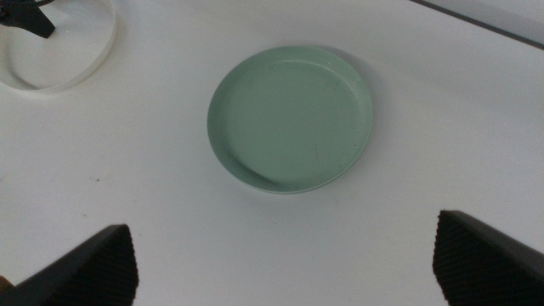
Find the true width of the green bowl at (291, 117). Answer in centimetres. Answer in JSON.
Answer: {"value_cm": 18.4}
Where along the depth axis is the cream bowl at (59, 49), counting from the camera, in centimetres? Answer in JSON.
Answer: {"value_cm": 52.5}
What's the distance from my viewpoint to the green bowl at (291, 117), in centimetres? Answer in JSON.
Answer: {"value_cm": 44.1}
